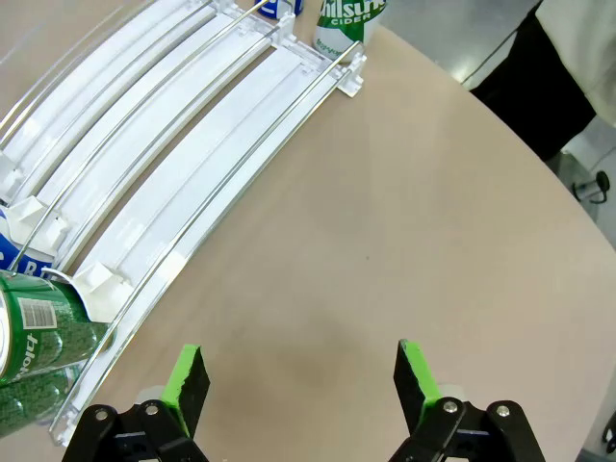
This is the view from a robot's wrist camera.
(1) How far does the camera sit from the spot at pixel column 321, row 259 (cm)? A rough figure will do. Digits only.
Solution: 26
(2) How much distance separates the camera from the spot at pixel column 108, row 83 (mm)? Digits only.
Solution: 253
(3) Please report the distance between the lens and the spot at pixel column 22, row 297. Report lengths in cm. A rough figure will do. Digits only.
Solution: 11
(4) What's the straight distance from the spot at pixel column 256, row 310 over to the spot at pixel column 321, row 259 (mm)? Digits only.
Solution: 62
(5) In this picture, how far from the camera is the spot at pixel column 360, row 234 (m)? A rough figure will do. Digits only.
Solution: 0.27
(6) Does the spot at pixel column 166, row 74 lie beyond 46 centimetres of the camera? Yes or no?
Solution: No.
